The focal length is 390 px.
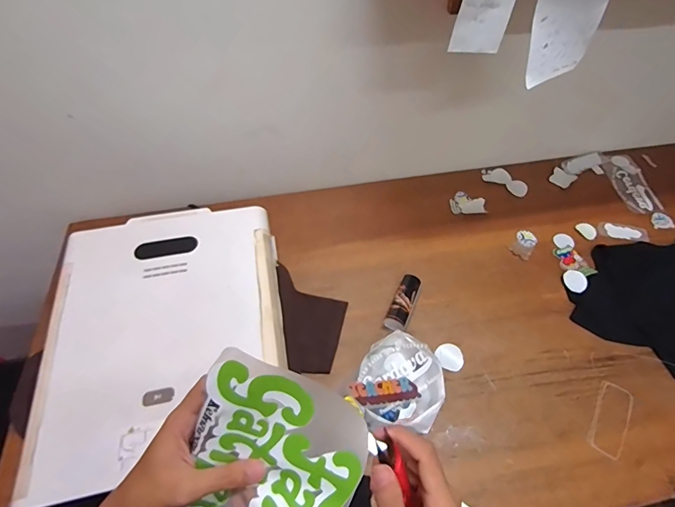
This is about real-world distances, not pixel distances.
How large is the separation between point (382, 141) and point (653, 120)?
2.889 feet

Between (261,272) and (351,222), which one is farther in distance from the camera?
(351,222)

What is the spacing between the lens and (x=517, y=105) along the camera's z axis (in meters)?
1.067

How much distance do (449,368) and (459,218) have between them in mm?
447

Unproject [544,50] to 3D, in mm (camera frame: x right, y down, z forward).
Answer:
(317, -310, 582)

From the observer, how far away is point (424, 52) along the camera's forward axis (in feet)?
3.091

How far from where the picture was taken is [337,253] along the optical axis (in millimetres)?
1032

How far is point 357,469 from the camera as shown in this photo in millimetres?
308

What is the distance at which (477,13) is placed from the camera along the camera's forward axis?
527 mm

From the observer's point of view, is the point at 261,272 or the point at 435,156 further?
the point at 435,156

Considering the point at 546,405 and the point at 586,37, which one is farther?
the point at 546,405

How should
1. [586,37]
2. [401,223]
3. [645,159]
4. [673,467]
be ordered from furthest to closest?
1. [645,159]
2. [401,223]
3. [673,467]
4. [586,37]

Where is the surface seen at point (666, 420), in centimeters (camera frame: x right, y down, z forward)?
(67.4, 34.2, 76.9)

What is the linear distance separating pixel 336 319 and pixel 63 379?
0.518m

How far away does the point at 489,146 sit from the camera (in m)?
1.156

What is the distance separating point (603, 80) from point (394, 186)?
0.638m

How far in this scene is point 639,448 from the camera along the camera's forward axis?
74.2 centimetres

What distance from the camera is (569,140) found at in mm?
1191

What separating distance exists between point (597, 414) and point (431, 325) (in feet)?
1.235

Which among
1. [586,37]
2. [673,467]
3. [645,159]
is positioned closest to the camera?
[586,37]

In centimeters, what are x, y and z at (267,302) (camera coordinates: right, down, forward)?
(-13.1, 9.2, 75.3)

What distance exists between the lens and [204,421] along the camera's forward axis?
0.328 meters

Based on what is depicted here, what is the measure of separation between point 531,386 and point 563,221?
513 millimetres
